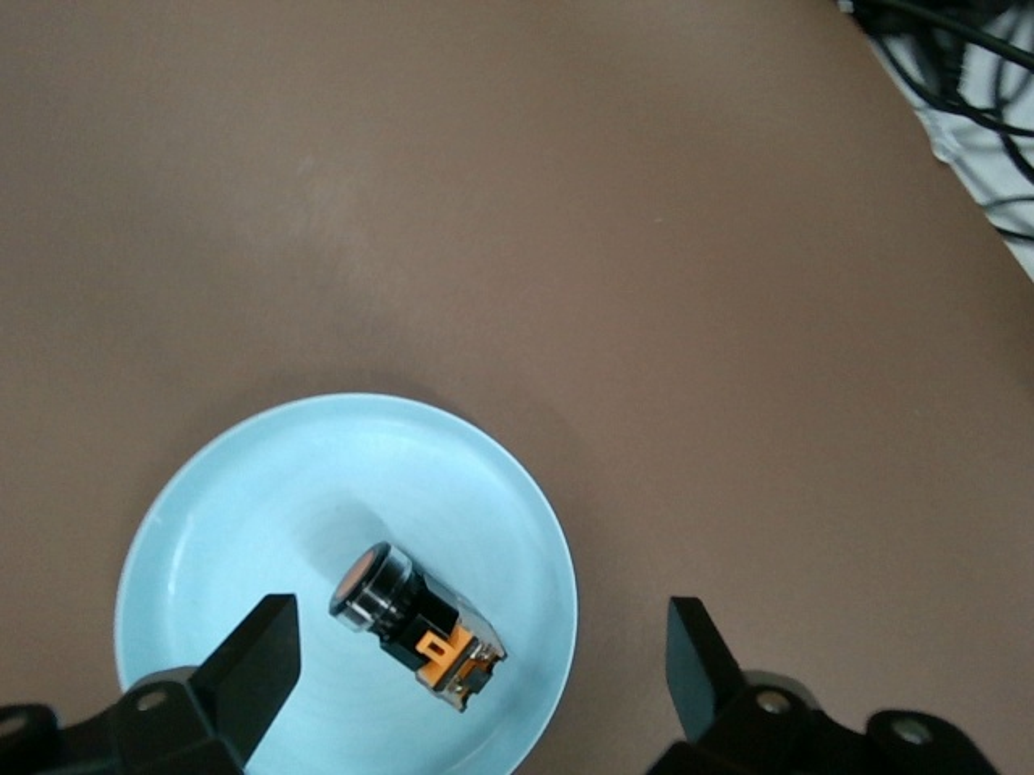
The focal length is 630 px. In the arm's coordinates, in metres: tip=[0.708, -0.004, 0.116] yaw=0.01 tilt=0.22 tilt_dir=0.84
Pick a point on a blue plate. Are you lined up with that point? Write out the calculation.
Blue plate: at (325, 477)
Going straight down, the gripper lands at: (461, 554)
Error right in the picture ~ -0.059 m
Error up in the picture ~ 0.035 m
Picture right, in the arm's axes = (cos(yaw), sin(yaw)) = (cos(0.01), sin(0.01)) = (1.000, 0.010)
Picture up, in the arm's axes = (-sin(yaw), cos(yaw)) = (-0.010, 1.000)
Move = error right * picture right + error up * picture up = -0.059 * (1.000, 0.010) + 0.035 * (-0.010, 1.000) = (-0.059, 0.034) m
New position = tip + move = (0.708, -0.004) + (-0.059, 0.034) = (0.649, 0.030) m
Length of the move = sqrt((-0.059)**2 + 0.034**2) = 0.068 m
Lined up (within 0.02 m)? 0.068 >= 0.02, so no
